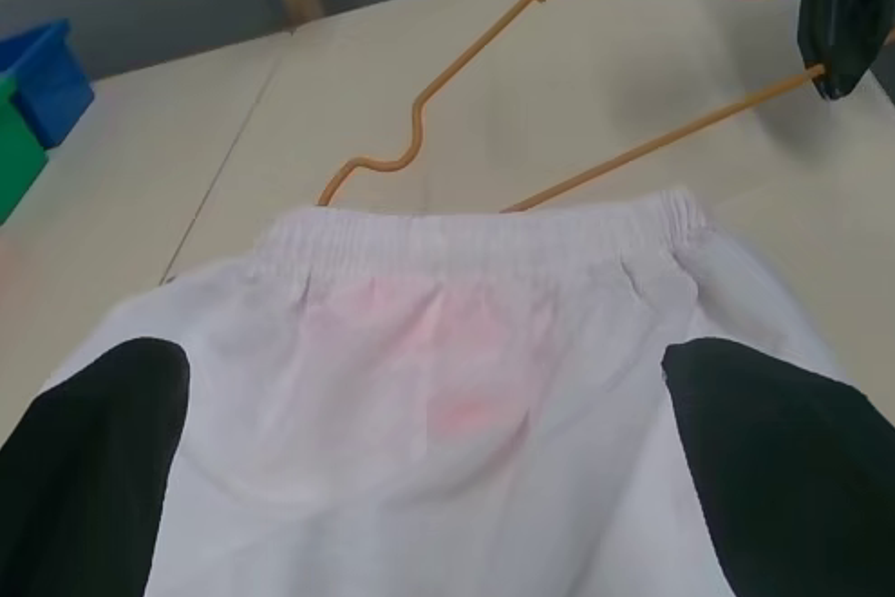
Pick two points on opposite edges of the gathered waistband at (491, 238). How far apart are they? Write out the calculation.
Actual span ≈ 21.2 cm
Edges: (255, 250), (708, 227)
Span in pixels = √((708 - 255)² + (250 - 227)²) = 454 px
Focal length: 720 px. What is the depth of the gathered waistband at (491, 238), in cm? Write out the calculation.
Depth = focal length · actual span / span in pixels = 720 · 21.2 / 454 = 33.6 cm
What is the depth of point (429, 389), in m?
0.28
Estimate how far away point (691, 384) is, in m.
0.10
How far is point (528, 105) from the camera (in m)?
0.43
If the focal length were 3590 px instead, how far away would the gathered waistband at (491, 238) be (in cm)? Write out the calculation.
Depth = focal length · actual span / span in pixels = 3590 · 21.2 / 454 = 167.6 cm
